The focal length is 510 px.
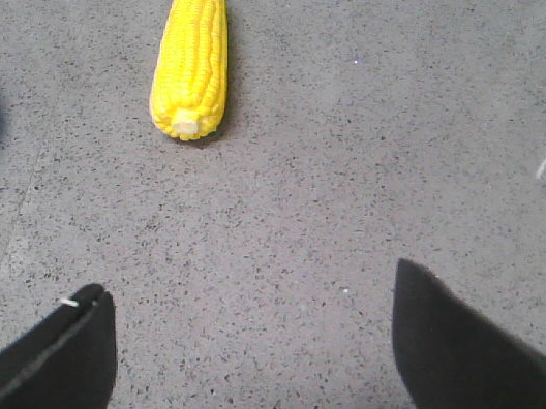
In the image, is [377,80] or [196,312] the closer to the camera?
[196,312]

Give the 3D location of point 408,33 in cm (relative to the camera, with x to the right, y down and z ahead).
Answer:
(11.1, -14.0, 41.8)

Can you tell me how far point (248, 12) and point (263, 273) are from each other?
0.246m

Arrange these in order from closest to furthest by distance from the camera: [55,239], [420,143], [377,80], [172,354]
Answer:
[172,354]
[55,239]
[420,143]
[377,80]

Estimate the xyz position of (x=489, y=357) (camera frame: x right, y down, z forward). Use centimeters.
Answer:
(3.3, 2.3, 8.2)

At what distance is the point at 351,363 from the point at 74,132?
237 mm

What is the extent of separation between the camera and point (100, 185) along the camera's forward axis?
32.6 centimetres

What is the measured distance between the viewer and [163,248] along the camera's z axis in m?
0.302

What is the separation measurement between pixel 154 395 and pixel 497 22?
386 millimetres

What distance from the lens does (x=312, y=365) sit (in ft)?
0.876

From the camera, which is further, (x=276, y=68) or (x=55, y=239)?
(x=276, y=68)

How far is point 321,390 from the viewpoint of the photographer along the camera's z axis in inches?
10.24

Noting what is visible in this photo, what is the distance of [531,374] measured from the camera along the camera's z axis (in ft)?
0.254

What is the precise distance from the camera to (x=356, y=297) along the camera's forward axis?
0.943 ft

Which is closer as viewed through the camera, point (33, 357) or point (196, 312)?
point (33, 357)

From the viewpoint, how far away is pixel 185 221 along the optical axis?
1.025ft

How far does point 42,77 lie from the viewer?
1.250 ft

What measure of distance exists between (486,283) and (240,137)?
0.177 meters

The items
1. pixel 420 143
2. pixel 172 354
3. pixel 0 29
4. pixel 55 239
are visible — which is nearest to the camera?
pixel 172 354

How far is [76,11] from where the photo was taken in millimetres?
427

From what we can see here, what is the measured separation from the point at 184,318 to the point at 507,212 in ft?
0.669

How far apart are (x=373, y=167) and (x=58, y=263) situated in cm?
20.5

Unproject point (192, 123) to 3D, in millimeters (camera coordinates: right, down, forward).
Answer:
(-51, -52, 320)
